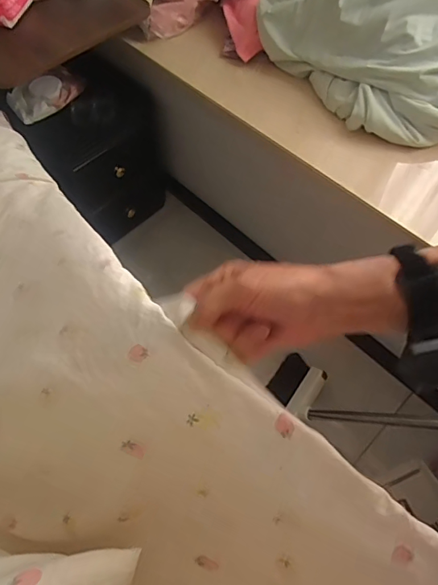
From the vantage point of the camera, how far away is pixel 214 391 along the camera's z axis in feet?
1.212

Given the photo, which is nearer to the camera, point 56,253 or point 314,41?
point 56,253

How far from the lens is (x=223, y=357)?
0.376 m

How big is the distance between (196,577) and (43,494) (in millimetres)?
176

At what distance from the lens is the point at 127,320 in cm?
40.4

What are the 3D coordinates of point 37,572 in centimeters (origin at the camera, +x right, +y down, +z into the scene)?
(-14.6, 22.2, 37.7)

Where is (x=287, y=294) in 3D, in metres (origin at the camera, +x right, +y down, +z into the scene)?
(0.052, 0.000, 0.354)

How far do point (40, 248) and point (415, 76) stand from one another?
0.682m

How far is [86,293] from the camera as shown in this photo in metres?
0.456

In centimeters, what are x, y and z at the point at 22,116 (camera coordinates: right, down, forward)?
(-46.7, -41.8, 103.4)

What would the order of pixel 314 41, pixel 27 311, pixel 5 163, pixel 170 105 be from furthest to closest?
1. pixel 170 105
2. pixel 314 41
3. pixel 5 163
4. pixel 27 311

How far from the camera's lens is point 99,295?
443 millimetres

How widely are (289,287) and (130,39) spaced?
0.843 metres

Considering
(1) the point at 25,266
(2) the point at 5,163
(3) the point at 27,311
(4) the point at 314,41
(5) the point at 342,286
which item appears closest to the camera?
(5) the point at 342,286

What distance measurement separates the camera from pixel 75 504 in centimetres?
46.0

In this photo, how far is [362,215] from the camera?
0.784 m

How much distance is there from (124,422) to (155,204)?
39.26 inches

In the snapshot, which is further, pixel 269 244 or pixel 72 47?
pixel 269 244

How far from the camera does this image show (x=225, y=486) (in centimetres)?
40.1

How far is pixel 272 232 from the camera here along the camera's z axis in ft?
3.525

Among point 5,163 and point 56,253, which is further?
point 5,163

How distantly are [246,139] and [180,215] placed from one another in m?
0.498

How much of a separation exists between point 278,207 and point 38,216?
527 millimetres
